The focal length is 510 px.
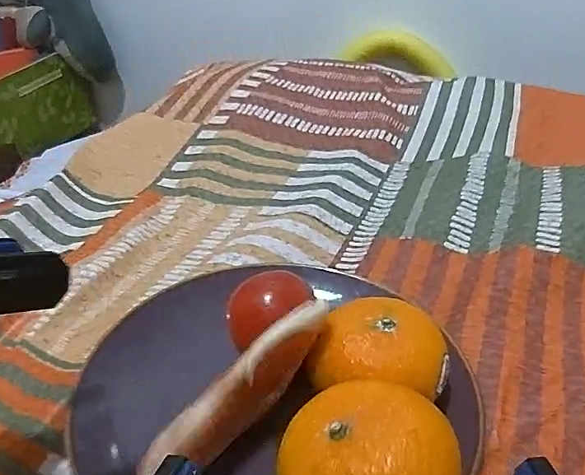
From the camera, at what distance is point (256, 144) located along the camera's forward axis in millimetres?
481

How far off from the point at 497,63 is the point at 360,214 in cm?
98.3

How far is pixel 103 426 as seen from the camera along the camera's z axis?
0.217m

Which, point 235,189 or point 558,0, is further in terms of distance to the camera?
point 558,0

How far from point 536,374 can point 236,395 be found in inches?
6.03

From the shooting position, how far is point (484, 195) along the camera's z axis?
14.70 inches

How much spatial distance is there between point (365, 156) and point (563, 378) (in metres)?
0.278

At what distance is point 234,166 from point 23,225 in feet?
0.630

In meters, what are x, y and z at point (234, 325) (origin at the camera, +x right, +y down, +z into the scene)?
(-0.028, 0.042, 0.244)

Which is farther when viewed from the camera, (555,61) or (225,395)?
(555,61)

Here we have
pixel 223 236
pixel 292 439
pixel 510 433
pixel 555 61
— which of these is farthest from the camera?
pixel 555 61

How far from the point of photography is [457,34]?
45.65 inches

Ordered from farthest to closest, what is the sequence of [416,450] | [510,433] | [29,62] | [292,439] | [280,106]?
[29,62] → [280,106] → [510,433] → [292,439] → [416,450]

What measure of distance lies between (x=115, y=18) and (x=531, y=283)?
157.5cm

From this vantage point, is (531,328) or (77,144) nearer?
(531,328)

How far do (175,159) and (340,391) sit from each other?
1.173 feet

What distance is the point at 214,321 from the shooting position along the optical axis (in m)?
0.277

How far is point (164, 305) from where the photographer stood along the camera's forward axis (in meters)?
0.280

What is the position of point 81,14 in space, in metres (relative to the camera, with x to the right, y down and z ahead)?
(-0.658, -0.717, 1.388)

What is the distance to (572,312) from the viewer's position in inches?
10.70

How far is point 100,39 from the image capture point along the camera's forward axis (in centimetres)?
145.6

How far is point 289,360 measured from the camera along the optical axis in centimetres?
20.8

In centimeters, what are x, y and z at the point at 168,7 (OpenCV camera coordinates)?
(-38.1, -70.1, 139.8)
